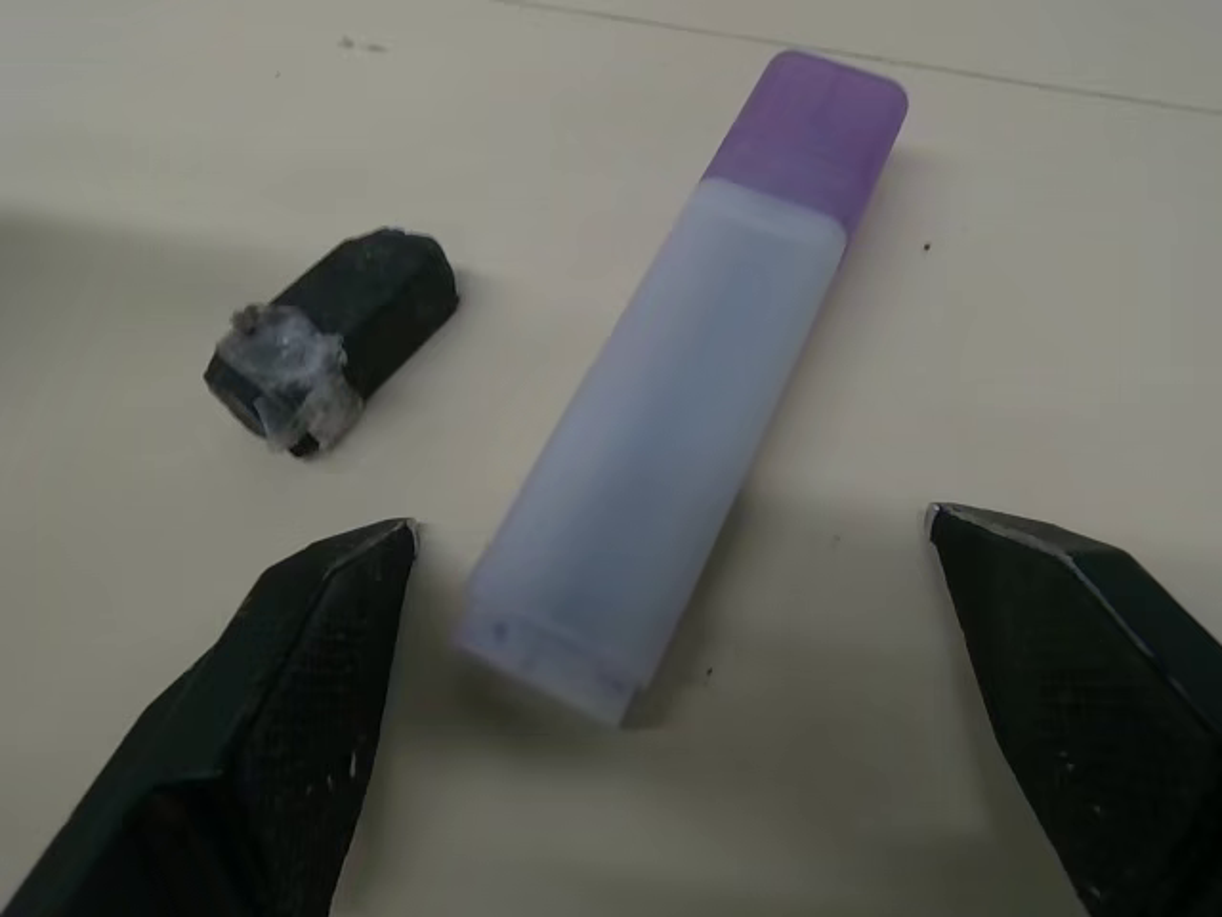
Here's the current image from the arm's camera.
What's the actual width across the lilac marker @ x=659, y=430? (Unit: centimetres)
About 2.5 centimetres.

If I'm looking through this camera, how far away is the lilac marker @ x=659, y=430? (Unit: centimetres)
Roughly 9.6 centimetres.

